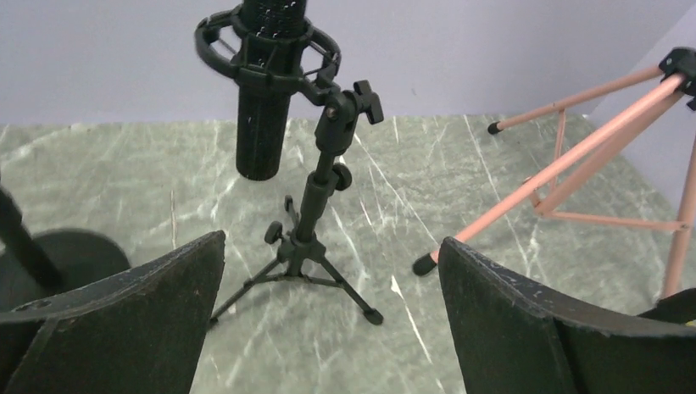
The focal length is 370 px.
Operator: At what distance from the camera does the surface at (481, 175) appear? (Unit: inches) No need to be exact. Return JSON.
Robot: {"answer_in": 23}
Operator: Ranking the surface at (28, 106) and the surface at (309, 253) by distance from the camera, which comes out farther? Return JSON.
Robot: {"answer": "surface at (28, 106)"}
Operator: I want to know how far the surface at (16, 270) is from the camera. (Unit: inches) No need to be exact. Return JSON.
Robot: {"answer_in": 12}
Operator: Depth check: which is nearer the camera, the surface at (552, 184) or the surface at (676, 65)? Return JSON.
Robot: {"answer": "surface at (676, 65)"}
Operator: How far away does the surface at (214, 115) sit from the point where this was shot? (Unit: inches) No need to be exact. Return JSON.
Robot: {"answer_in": 20}
